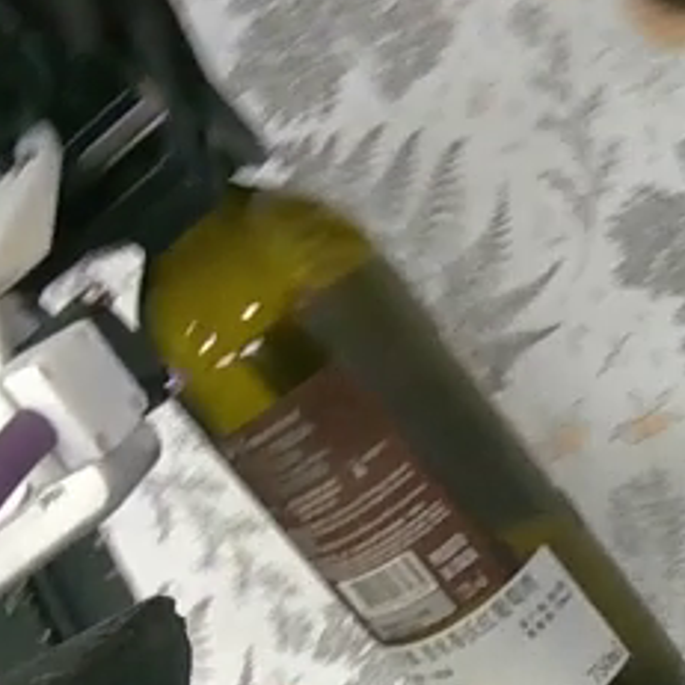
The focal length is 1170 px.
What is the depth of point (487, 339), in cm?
50.5
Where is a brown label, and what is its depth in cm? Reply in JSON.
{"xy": [327, 461], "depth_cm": 31.0}
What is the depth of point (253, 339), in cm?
30.4
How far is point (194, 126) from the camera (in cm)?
23.2
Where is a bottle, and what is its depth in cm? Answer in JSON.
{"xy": [327, 386], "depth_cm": 30.6}
